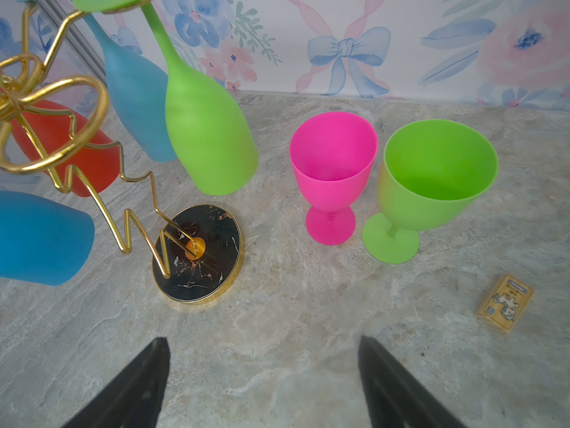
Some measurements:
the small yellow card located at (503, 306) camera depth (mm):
271
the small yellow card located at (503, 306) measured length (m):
0.06
